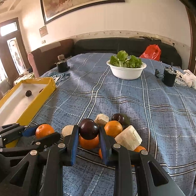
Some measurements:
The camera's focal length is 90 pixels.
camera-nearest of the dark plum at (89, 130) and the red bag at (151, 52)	The dark plum.
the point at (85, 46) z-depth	1.49 m.
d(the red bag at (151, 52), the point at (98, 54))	0.63 m.
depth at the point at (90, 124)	0.11 m.
